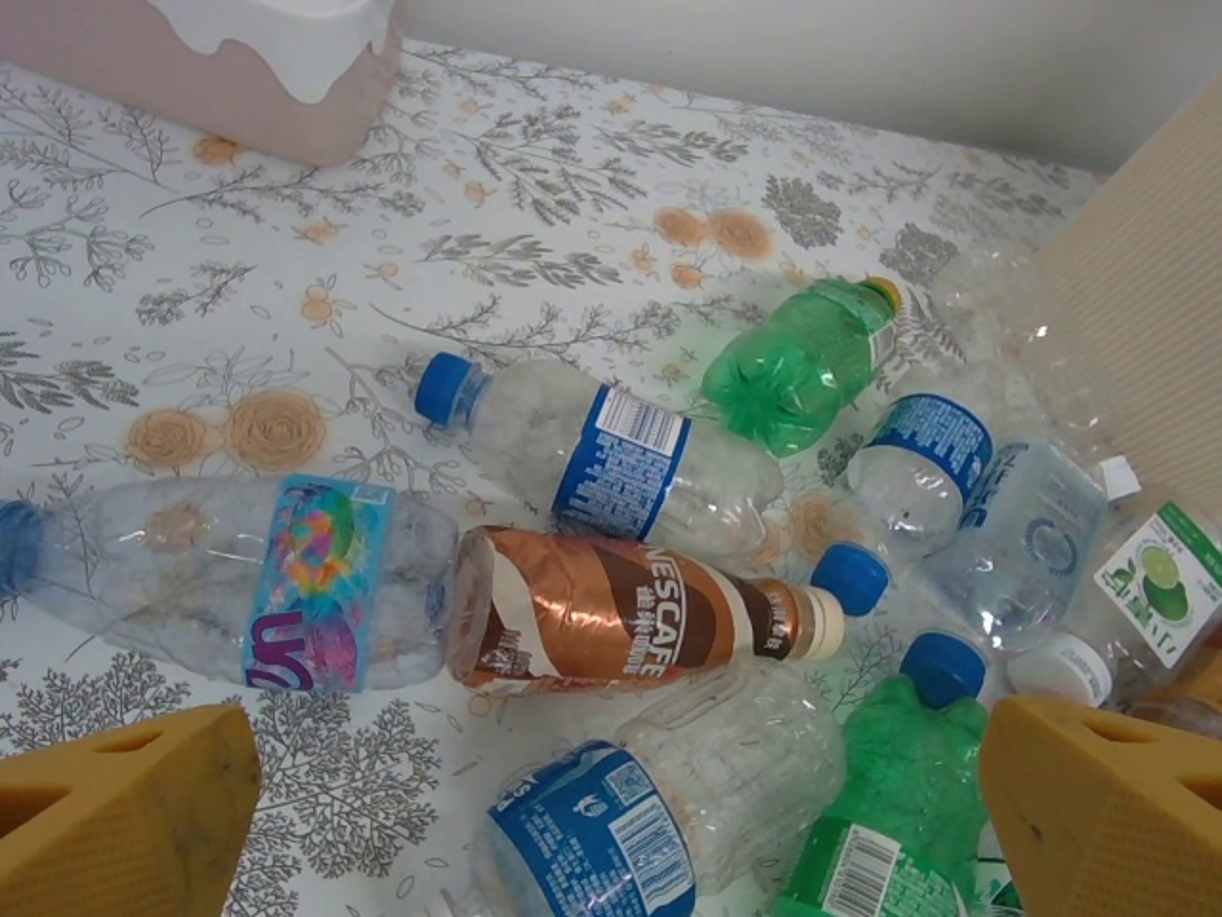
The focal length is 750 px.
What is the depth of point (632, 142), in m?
0.472
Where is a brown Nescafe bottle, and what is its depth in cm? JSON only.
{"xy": [631, 612], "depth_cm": 26.4}
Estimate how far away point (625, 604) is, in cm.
26.4
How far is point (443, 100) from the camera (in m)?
0.439
